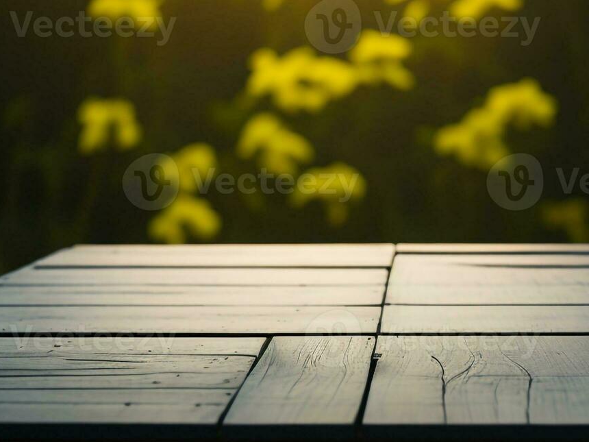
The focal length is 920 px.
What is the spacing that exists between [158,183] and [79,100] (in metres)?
0.46

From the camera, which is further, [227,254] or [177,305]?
[227,254]

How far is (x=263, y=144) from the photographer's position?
2.83m

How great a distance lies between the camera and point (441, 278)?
1.46 meters

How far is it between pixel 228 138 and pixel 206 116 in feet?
1.25

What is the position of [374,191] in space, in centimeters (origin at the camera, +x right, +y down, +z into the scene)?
(27, -10, 305)

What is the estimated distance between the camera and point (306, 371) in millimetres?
927

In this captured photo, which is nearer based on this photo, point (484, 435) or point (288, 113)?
point (484, 435)

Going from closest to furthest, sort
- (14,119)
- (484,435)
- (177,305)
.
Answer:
(484,435) < (177,305) < (14,119)

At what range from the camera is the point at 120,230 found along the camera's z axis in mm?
3145

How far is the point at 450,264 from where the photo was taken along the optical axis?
159cm

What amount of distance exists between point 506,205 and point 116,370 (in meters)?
2.14

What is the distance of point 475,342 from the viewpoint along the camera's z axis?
103cm

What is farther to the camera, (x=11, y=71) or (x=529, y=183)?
(x=11, y=71)

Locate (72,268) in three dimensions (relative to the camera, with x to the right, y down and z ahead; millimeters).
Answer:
(-381, 81, 1600)

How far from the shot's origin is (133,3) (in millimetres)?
2959

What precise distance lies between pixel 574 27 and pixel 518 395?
96.2 inches

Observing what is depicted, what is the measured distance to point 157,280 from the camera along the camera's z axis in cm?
148

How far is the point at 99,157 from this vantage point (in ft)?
9.88

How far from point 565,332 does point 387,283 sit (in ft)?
1.34

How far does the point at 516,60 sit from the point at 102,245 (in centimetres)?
216

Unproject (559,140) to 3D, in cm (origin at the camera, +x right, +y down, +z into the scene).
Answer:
(91, -28, 315)

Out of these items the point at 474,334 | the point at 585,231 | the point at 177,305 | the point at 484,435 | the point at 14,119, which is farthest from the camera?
the point at 14,119
